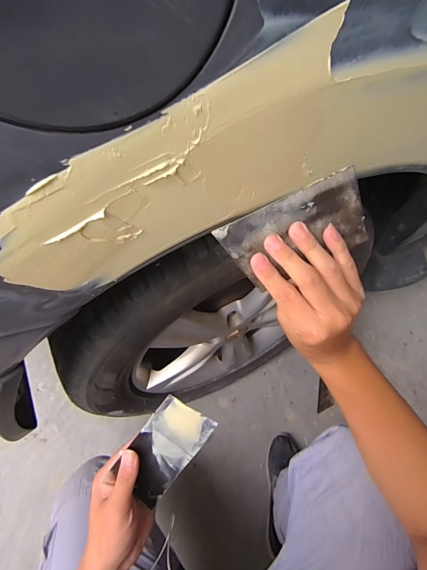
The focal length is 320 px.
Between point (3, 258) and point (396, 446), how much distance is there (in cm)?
39.6

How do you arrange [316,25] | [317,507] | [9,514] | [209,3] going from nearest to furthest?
[209,3]
[316,25]
[317,507]
[9,514]

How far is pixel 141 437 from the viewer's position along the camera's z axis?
361 millimetres

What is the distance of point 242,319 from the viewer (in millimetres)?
651

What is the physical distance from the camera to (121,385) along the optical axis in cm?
55.4

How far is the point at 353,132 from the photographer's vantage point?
9.94 inches

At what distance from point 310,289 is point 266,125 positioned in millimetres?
139

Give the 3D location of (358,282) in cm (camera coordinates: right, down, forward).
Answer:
(13.8, -0.3, 30.5)

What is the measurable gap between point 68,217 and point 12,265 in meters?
0.054

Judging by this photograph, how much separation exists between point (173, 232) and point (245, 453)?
2.563ft

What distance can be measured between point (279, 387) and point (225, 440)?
8.67 inches

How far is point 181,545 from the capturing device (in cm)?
73.0

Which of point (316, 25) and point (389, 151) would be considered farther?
point (389, 151)

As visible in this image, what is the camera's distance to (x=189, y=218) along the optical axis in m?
0.245

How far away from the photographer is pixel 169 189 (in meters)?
0.215

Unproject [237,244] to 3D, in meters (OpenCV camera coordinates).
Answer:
(0.022, -0.036, 0.285)

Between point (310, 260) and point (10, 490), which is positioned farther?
point (10, 490)

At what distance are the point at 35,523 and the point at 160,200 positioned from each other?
0.864 meters

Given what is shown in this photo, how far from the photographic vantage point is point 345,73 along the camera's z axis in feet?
0.664

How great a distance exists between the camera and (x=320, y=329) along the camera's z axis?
0.925 ft

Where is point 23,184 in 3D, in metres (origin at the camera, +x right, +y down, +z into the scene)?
(-0.105, -0.056, 0.178)

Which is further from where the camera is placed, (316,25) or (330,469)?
(330,469)

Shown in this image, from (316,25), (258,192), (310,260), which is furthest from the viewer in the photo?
(310,260)
